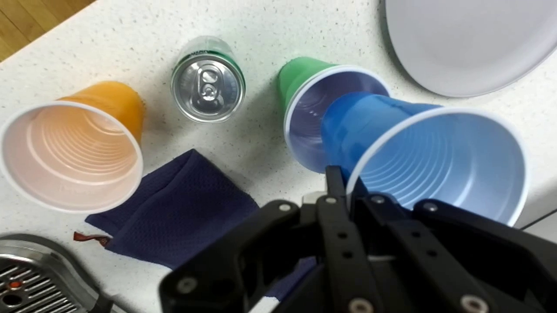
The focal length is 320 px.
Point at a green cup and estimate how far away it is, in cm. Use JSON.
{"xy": [320, 77], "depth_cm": 22.5}
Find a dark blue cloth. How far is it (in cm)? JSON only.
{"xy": [186, 205], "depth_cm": 38.3}
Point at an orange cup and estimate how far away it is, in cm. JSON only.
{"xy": [72, 159], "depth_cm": 28.0}
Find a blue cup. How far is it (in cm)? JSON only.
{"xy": [424, 151], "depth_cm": 20.6}
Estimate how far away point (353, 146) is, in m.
0.16
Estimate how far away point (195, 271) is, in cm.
9.1
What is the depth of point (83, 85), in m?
0.31
